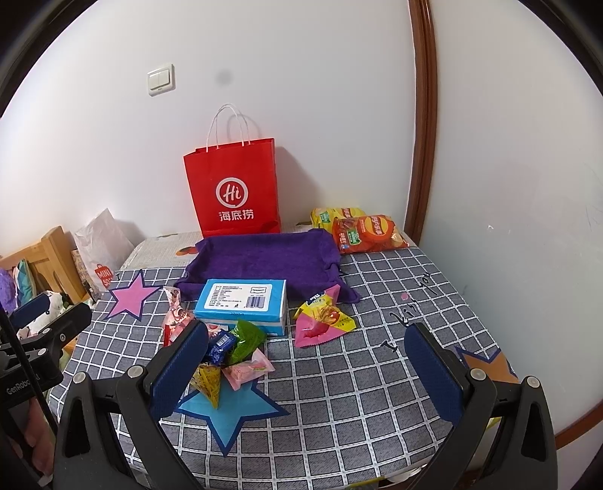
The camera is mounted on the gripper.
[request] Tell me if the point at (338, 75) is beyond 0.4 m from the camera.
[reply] Yes
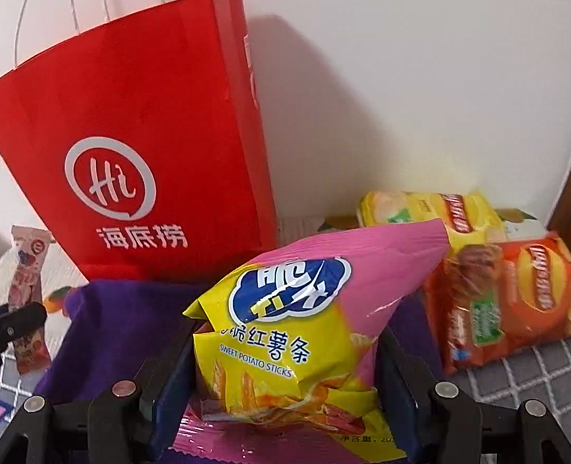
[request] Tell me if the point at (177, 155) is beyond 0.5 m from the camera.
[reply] No
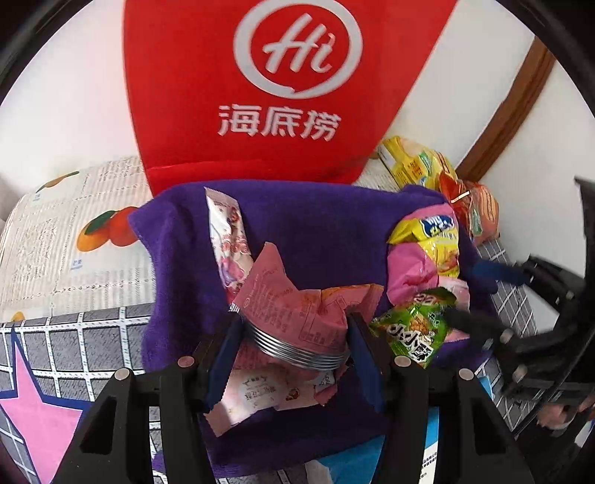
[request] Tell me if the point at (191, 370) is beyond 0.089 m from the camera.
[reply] No
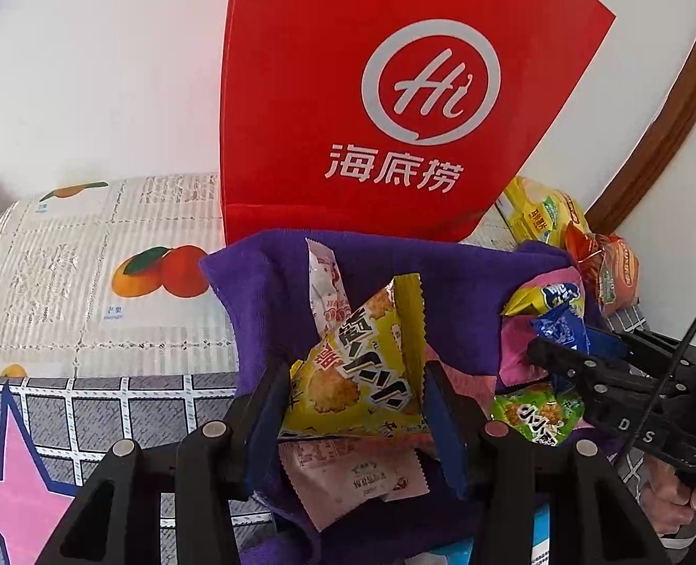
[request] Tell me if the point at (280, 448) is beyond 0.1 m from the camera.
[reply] Yes
